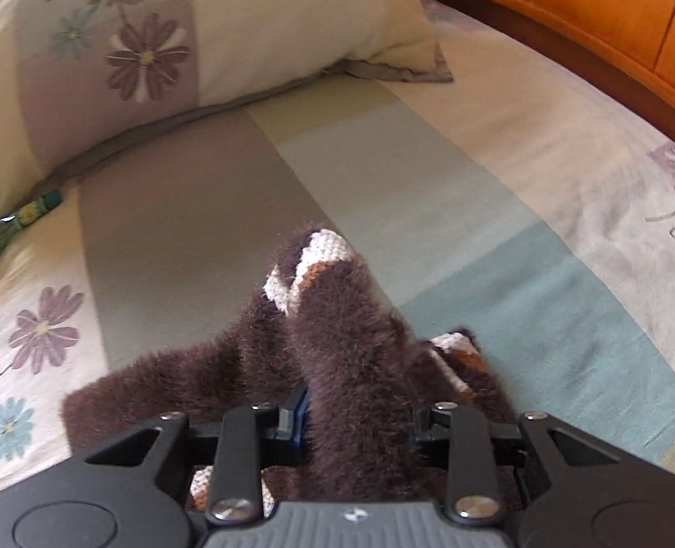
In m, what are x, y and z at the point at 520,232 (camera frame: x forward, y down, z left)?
(0.358, -0.040, -0.171)

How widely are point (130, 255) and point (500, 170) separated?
0.401 meters

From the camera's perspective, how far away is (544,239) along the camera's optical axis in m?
0.350

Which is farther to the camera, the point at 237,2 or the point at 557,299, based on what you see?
the point at 237,2

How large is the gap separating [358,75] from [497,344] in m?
0.421

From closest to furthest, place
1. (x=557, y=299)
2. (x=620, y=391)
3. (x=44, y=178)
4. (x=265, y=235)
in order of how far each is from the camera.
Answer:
(x=620, y=391), (x=557, y=299), (x=265, y=235), (x=44, y=178)

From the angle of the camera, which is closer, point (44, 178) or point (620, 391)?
point (620, 391)

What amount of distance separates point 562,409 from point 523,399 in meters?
0.033

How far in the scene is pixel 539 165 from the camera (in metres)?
0.410

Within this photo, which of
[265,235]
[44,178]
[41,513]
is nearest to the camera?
[41,513]

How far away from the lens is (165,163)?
0.467 meters

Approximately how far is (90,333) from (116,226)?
0.432 ft

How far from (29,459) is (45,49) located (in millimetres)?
472

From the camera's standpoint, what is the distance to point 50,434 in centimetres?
28.6

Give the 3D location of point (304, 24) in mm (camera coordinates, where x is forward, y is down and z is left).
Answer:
(459, -321, 45)

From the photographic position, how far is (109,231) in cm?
41.3

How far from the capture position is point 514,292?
322mm

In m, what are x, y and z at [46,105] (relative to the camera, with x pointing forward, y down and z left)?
(0.393, -0.217, 0.371)

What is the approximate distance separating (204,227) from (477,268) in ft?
0.870

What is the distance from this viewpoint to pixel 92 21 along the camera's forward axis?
37.4cm

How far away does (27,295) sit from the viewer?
0.379 meters

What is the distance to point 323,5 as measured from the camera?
1.485 feet

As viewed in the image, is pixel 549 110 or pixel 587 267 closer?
pixel 587 267
